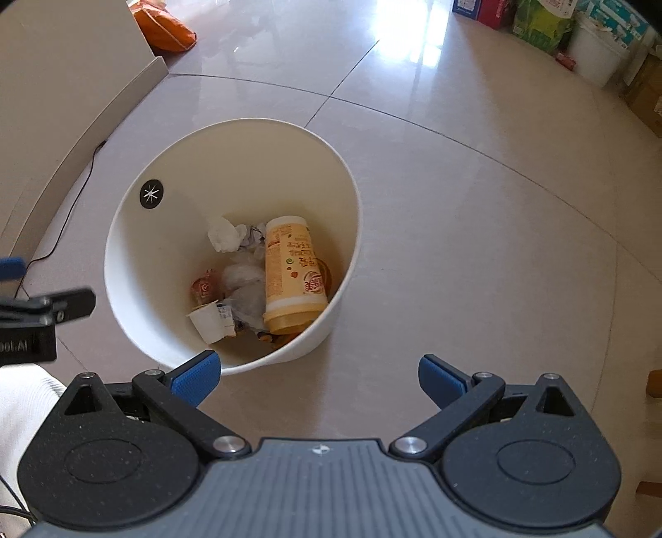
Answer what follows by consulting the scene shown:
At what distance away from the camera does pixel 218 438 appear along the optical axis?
59 mm

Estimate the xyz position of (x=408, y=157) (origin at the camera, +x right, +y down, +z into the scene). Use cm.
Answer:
(17.0, -23.2, 52.8)

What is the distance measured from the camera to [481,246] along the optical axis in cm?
46.3

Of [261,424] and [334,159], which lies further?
[261,424]

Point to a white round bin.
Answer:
(298, 165)

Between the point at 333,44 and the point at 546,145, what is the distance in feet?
2.053

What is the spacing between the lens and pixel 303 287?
31.8 centimetres

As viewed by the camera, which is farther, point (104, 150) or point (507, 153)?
point (104, 150)

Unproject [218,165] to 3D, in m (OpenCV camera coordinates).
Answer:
(-0.092, -0.106, 0.259)

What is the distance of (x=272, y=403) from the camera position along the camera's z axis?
40.7 cm

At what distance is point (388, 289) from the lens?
45.1 cm

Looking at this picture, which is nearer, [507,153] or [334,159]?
[334,159]

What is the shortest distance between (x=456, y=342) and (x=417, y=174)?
0.986 ft

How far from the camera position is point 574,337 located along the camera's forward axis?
0.397m

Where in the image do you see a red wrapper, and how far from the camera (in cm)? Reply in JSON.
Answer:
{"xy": [203, 287], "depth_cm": 37.6}

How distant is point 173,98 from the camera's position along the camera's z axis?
65.0 cm

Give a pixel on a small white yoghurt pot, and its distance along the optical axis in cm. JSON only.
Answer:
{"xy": [208, 320], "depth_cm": 34.7}

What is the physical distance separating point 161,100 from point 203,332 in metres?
0.701

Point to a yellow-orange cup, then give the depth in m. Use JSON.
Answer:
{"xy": [291, 272], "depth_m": 0.323}

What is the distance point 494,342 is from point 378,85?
1.955 ft

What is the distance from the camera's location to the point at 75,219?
556 mm
